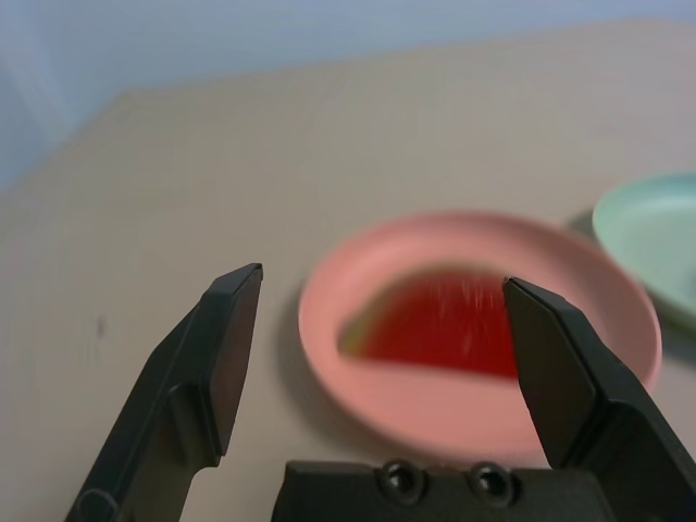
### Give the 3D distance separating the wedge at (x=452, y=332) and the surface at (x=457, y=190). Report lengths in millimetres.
148 mm

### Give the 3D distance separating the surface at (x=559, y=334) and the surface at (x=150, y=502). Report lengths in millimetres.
86 mm

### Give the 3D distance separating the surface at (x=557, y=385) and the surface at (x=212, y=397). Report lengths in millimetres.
73 mm

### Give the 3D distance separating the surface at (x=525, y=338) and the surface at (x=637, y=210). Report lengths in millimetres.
226 mm

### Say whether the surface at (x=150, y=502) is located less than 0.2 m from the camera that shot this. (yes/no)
yes

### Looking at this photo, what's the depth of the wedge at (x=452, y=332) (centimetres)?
23.9 cm

